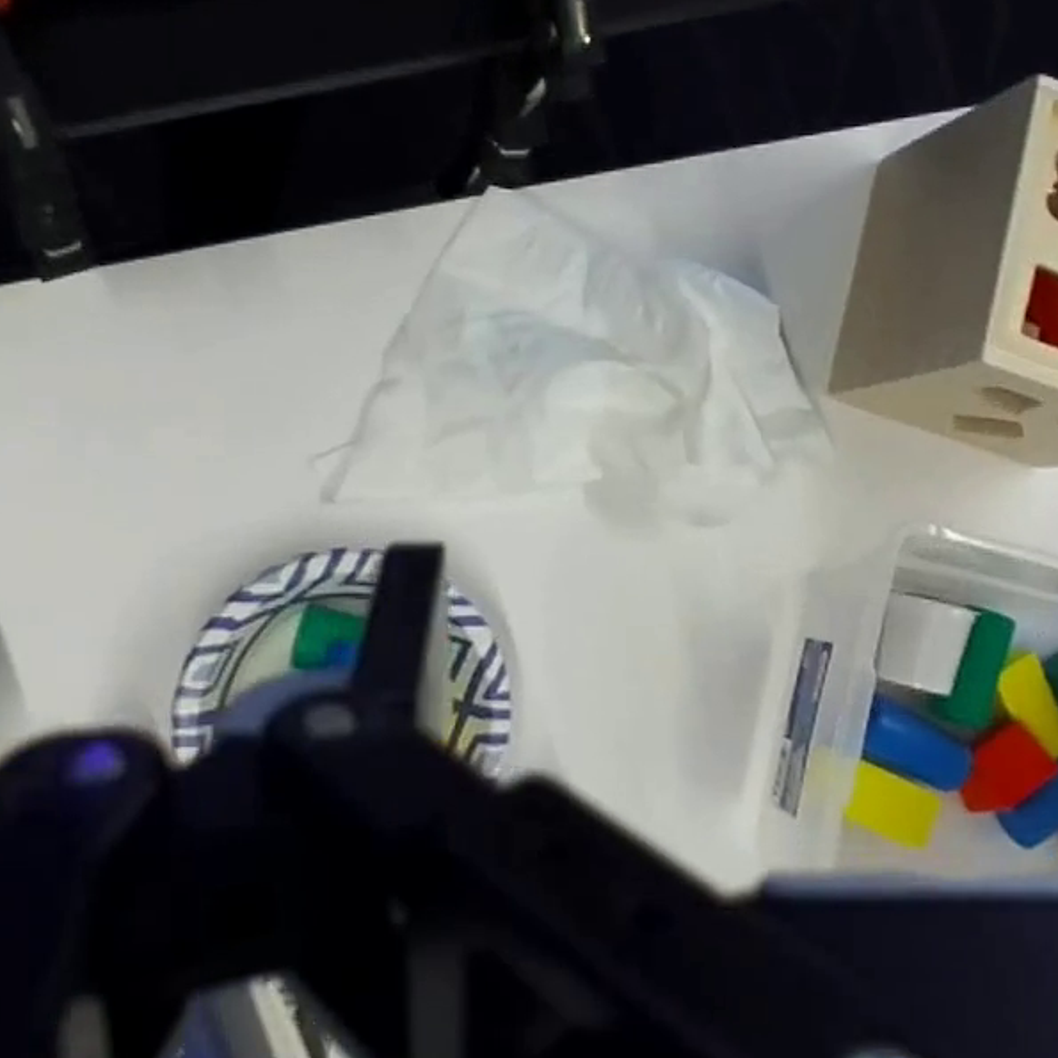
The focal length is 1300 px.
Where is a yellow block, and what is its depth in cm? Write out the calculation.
Location: (1026, 696)
Opposite edges: (1010, 661), (1053, 756)
Apparent size = √((1053 - 1010)² + (756 - 661)²) = 104 px
Actual size ≈ 5.8 cm
Distance = focal length · actual size / apparent size = 1300 · 5.8 / 104 = 72.5 cm
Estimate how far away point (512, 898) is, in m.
0.09
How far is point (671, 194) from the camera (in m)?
0.70
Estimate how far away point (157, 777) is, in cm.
10.7
